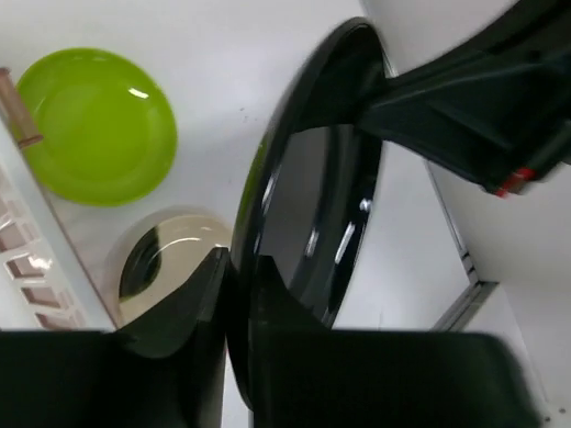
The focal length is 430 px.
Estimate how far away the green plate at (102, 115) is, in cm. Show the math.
Physical size ≈ 14.7 cm
Edges: (91, 49), (106, 204)
Apparent size = √((106 − 91)² + (204 − 49)²) = 156 px
Depth = focal length × physical size ÷ apparent size = 430 × 14.7 ÷ 156 = 40.5 cm
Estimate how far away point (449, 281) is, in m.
0.698
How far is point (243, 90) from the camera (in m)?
0.513
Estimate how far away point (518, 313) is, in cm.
77.4
